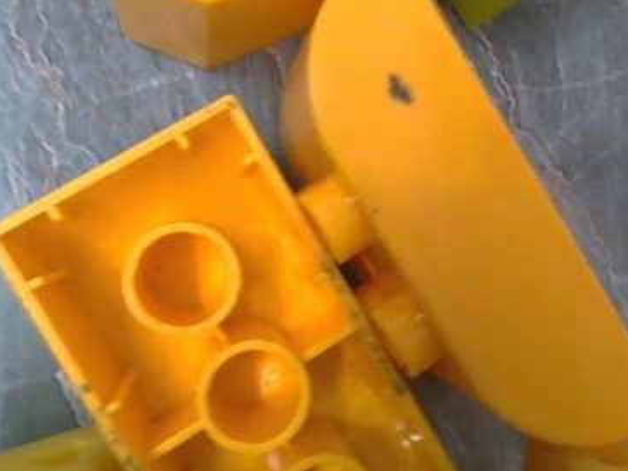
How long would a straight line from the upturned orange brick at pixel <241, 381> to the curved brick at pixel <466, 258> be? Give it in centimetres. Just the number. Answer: 2.9
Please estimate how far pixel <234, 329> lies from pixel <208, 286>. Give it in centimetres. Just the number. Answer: 0.6
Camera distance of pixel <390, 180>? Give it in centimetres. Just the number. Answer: 6.9
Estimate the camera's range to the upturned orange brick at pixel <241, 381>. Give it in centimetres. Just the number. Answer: 7.8
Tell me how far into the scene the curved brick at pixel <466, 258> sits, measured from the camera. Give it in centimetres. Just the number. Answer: 7.0
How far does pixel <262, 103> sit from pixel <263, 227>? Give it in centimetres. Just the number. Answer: 2.8
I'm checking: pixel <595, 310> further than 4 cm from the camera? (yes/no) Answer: Yes
